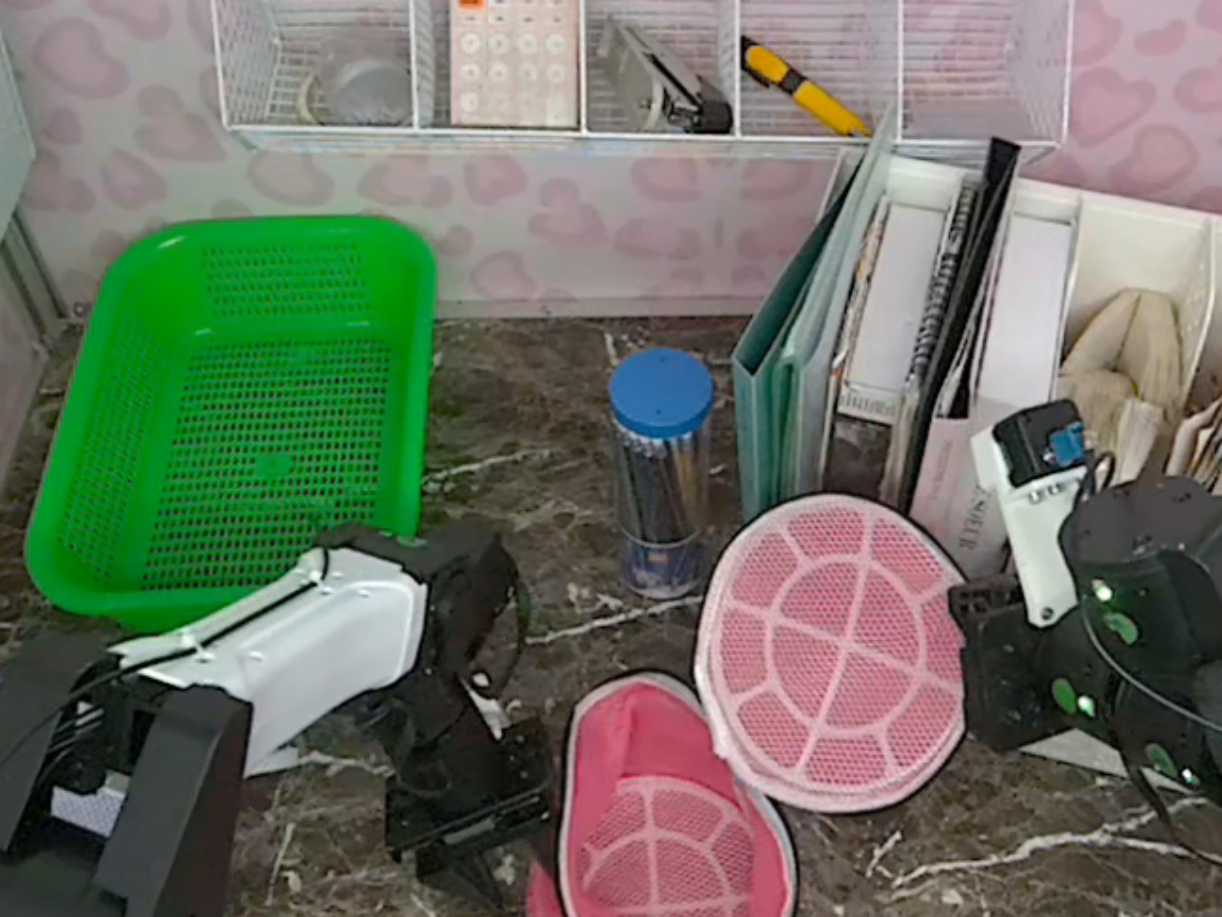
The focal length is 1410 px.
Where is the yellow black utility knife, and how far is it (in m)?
(759, 61), 1.006 m
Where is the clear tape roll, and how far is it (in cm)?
(355, 89), 94.5 cm
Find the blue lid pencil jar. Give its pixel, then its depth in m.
(659, 399), 0.906 m
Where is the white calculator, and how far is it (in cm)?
(511, 12), 96.1 cm
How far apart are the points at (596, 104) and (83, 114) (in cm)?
42.5
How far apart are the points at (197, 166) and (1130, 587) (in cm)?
89.4
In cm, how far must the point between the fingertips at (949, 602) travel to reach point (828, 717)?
9.8
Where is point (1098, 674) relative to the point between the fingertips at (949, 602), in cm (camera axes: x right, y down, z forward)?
3.0, 1.2, -14.3
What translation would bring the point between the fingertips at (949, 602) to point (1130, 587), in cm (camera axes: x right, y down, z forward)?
2.0, -3.2, -21.2
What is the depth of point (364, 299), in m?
1.208
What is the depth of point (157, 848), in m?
0.494
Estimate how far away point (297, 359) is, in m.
1.202
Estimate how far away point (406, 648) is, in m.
0.684
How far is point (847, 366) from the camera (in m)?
0.848
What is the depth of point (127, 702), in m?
0.538
